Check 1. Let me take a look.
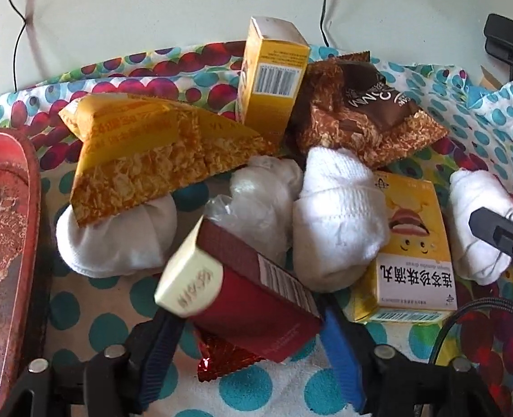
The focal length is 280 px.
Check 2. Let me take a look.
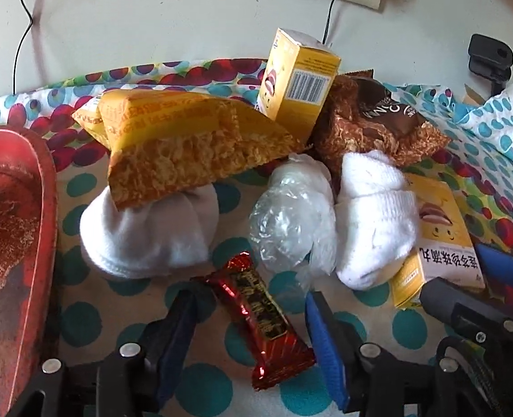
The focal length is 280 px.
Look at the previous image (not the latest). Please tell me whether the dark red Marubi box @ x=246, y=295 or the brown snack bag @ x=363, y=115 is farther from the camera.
Comparing the brown snack bag @ x=363, y=115 and the dark red Marubi box @ x=246, y=295, the more distant object is the brown snack bag.
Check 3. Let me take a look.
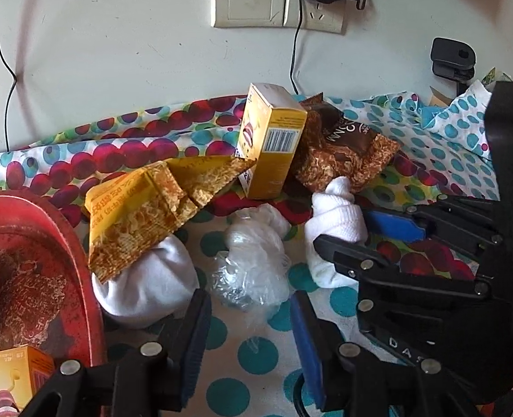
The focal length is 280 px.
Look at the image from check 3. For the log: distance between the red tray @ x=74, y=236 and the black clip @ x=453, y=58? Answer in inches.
The straight-line distance between the red tray @ x=74, y=236 and the black clip @ x=453, y=58 is 21.2 in.
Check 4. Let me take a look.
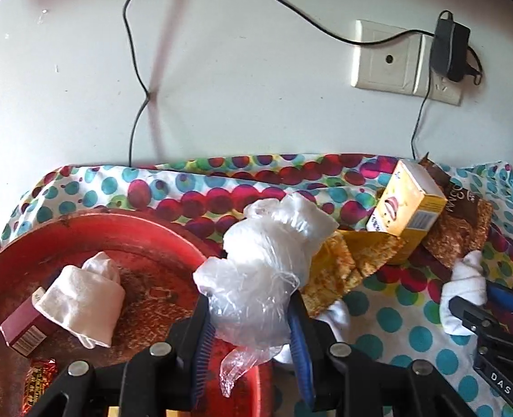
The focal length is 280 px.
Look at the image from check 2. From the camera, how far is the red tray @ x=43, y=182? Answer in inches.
The camera sees the red tray @ x=43, y=182 at a depth of 4.5 in.
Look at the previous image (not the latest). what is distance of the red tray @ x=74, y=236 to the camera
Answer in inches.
The photo places the red tray @ x=74, y=236 at a depth of 6.1 in.
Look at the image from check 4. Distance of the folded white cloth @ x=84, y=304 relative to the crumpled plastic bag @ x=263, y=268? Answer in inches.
Straight-line distance, the crumpled plastic bag @ x=263, y=268 to the folded white cloth @ x=84, y=304: 6.0 in.
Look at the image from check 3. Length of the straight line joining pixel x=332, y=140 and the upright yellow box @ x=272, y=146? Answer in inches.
Measured point to point, pixel x=332, y=140 and the upright yellow box @ x=272, y=146 are 2.8 in apart.
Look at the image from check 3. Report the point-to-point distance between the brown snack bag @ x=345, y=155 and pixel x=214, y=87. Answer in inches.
Straight-line distance, the brown snack bag @ x=345, y=155 to pixel x=214, y=87: 7.7 in.
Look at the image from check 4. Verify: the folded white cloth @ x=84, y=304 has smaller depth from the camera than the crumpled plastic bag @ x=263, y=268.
No.
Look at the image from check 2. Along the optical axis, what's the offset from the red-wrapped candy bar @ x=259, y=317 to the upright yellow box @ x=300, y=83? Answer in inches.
The distance from the camera to the upright yellow box @ x=300, y=83 exceeds that to the red-wrapped candy bar @ x=259, y=317 by 2.0 in.
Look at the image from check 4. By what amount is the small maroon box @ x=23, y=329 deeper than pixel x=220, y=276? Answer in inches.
Behind pixel x=220, y=276, at a greater camera distance, sits the small maroon box @ x=23, y=329, by 1.8 in.
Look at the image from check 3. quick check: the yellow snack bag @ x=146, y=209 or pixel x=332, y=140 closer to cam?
Between the yellow snack bag @ x=146, y=209 and pixel x=332, y=140, the one closer to the camera is the yellow snack bag @ x=146, y=209.
